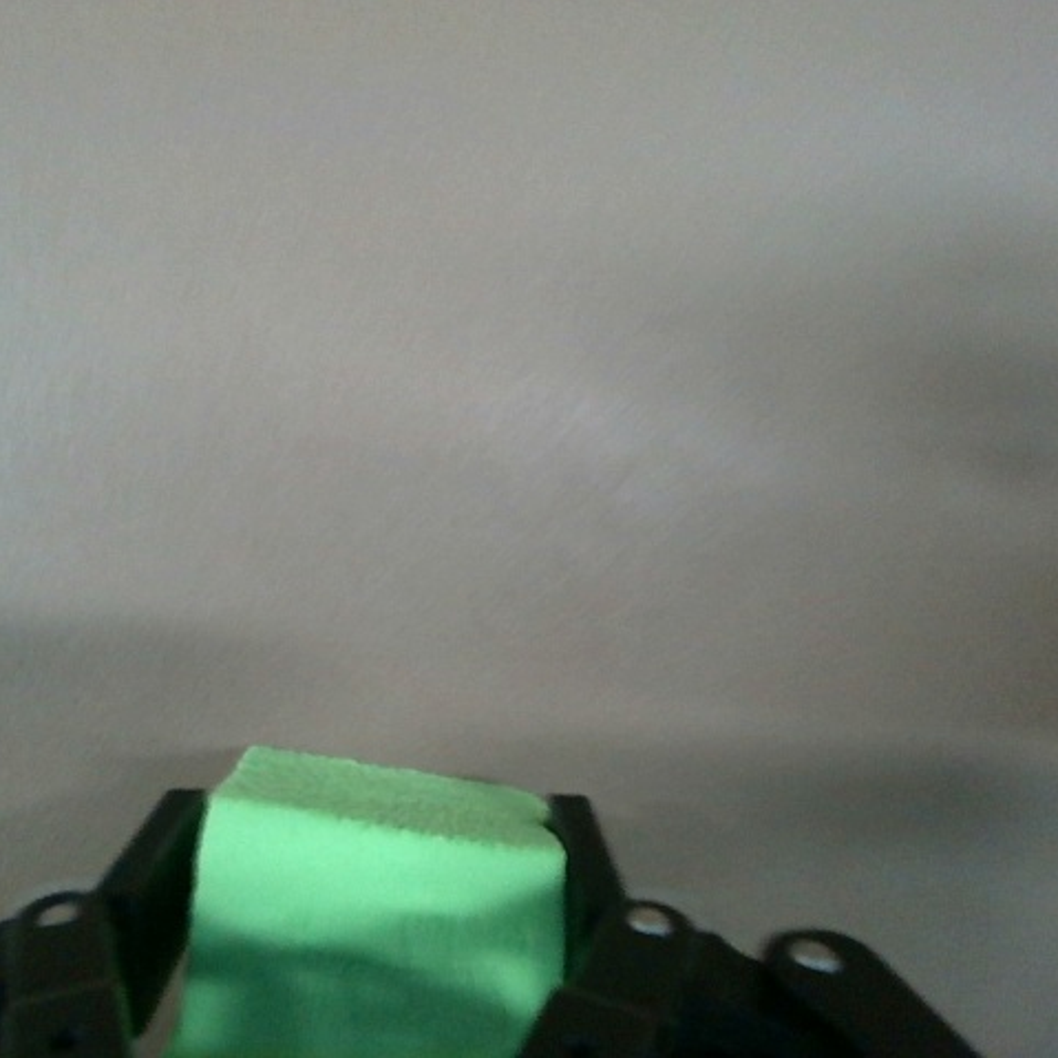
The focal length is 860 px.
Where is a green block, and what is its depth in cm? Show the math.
Location: (381, 904)
Edges: (195, 899), (563, 947)
Size in the image = √((563 - 195)² + (947 - 899)²) = 371 px
Actual size ≈ 5.5 cm
Distance from the camera = focal length · actual size / size in the image = 860 · 5.5 / 371 = 12.7 cm
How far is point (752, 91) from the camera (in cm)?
19.4
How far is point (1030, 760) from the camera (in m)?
0.19
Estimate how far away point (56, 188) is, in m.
0.18
